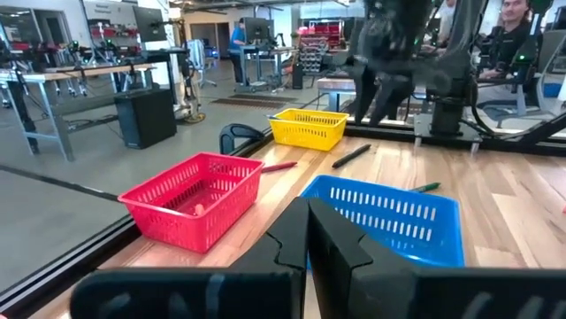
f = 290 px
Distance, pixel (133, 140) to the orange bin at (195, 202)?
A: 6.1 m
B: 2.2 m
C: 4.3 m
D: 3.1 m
D
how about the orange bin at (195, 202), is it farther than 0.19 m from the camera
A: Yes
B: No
A
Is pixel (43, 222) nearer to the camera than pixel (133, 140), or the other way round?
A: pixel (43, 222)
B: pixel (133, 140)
A
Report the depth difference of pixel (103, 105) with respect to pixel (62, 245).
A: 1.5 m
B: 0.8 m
A
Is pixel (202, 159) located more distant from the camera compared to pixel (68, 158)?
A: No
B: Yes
A
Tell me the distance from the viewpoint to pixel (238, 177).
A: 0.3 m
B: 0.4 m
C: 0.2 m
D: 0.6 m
B
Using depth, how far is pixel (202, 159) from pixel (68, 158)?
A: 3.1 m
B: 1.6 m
A
